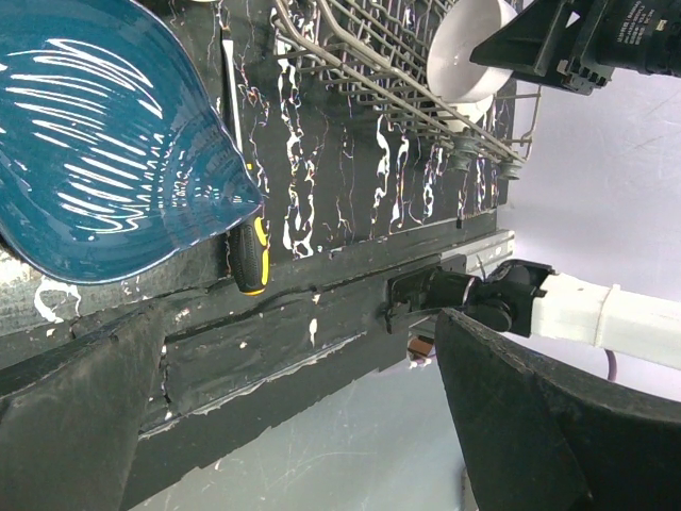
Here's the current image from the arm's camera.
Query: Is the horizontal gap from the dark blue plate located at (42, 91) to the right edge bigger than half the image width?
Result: yes
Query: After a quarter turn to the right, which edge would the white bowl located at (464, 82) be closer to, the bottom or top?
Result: bottom
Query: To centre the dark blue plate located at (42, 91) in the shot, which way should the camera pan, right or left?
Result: left
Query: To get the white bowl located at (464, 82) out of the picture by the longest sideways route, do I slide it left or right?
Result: left
